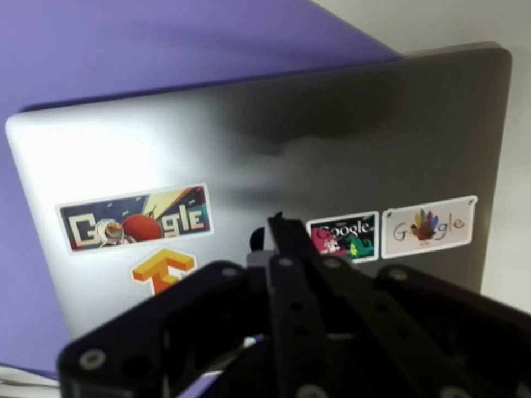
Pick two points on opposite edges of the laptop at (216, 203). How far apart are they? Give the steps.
Real size ≈ 30.6 cm
Edge pixels: (36, 228), (497, 165)
Apparent size = √((497 - 36)² + (228 - 165)²) = 465 px
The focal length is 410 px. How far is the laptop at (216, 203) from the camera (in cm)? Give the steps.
Distance = focal length · real size / apparent size = 410 · 30.6 / 465 = 27.0 cm
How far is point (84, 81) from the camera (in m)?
0.24
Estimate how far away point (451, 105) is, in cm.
25.2
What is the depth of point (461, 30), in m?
0.24
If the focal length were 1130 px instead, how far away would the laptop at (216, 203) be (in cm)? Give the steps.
Distance = focal length · real size / apparent size = 1130 · 30.6 / 465 = 74.4 cm
